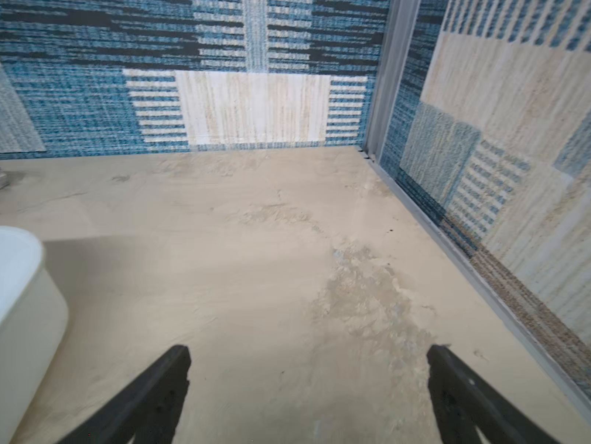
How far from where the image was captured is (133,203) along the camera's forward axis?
31.6 centimetres

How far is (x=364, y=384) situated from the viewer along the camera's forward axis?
0.573ft

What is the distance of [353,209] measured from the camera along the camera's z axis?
325 millimetres

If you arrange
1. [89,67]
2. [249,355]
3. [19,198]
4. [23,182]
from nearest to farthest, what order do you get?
[249,355] < [19,198] < [23,182] < [89,67]

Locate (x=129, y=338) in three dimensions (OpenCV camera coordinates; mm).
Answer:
(-123, 81, 194)

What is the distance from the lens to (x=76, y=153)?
1.410 ft

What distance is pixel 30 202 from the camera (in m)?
0.309

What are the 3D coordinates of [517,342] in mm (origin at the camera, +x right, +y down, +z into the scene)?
(186, 94, 199)

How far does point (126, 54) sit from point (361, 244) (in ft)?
1.367

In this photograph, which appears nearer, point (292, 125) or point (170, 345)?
point (170, 345)

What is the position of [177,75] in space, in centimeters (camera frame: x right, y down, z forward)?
(-18.3, -21.3, 39.8)

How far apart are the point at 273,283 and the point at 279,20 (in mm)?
373

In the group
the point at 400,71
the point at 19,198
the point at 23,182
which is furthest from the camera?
the point at 400,71

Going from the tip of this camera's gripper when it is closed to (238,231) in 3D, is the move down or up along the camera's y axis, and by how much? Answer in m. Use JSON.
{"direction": "up", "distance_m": 0.040}

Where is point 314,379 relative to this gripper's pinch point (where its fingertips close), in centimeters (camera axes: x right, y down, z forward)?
(0.8, 5.4, 8.2)

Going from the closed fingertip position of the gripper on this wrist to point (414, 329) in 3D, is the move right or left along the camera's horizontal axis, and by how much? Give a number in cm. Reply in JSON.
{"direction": "right", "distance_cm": 9.5}

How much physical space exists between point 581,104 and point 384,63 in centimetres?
29.6

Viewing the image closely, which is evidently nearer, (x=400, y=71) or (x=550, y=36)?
(x=550, y=36)

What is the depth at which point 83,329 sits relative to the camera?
0.646ft

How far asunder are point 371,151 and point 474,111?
218 mm

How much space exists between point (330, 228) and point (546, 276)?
223 mm

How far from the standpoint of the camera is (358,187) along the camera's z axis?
367 millimetres

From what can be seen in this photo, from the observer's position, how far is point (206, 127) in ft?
1.468

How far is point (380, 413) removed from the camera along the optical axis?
0.162 m

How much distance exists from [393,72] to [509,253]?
0.327 m

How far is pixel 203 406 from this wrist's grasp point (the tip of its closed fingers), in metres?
0.112

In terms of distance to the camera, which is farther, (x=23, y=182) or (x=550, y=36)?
(x=23, y=182)
